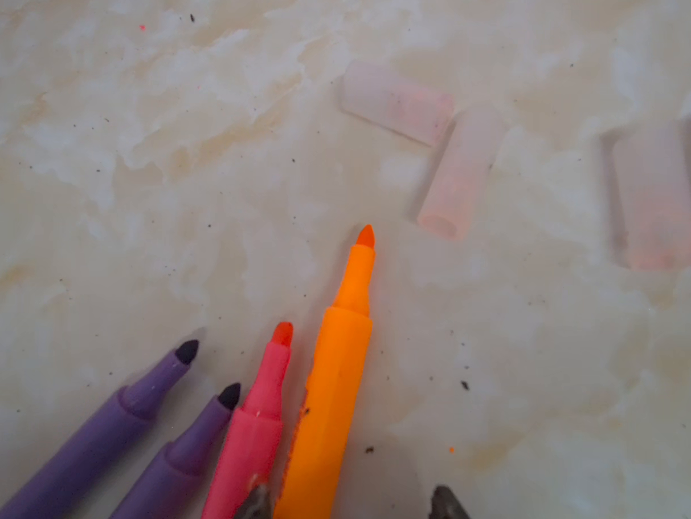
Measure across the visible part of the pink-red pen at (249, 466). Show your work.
True span ≈ 1.5 cm
Opposite edges: (219, 456), (270, 473)
Apparent span = √((270 - 219)² + (473 - 456)²) = 54 px
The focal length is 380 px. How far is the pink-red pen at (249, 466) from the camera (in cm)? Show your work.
Distance from the camera = focal length × true span / apparent span = 380 × 1.5 / 54 = 10.6 cm
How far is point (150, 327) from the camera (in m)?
0.13
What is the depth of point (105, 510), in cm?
12.1
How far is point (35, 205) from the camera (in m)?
0.16
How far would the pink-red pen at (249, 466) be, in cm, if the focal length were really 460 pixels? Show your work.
Distance from the camera = focal length × true span / apparent span = 460 × 1.5 / 54 = 12.8 cm
